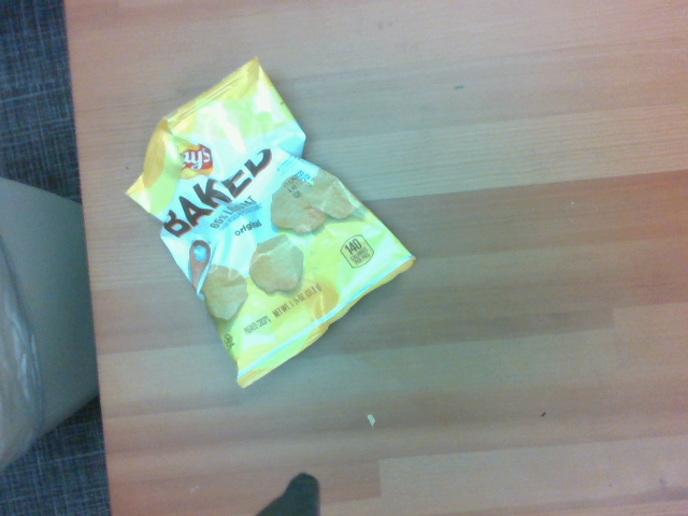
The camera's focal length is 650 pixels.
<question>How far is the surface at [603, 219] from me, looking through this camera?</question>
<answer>18.7 in</answer>
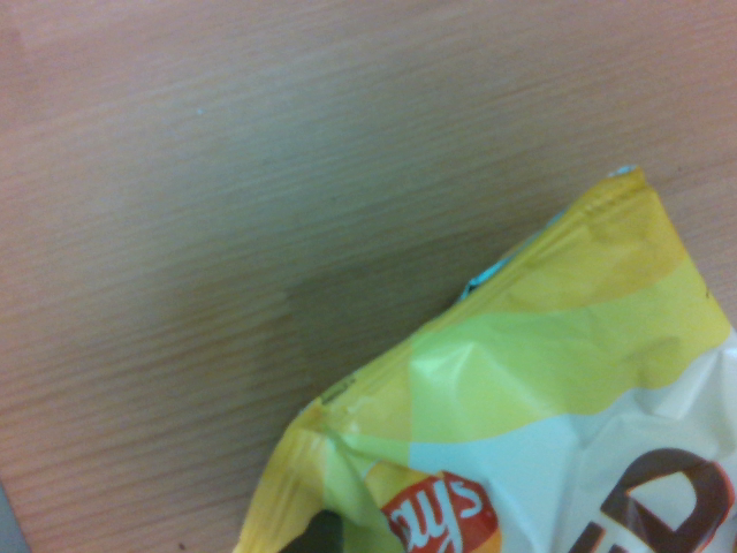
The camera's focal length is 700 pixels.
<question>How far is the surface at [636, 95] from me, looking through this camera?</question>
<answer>6.2 in</answer>
